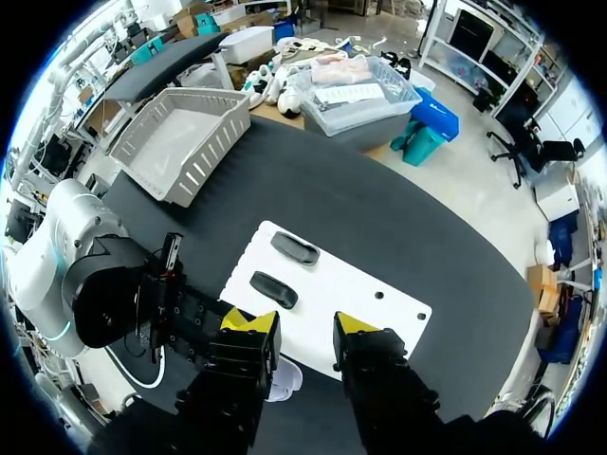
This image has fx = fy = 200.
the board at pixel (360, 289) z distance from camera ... 26.7 centimetres.
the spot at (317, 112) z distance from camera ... 42.9 centimetres.
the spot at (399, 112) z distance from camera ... 48.7 centimetres.
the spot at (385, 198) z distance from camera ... 30.6 centimetres.
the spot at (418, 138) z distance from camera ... 96.1 centimetres.
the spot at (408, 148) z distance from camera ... 110.3 centimetres.
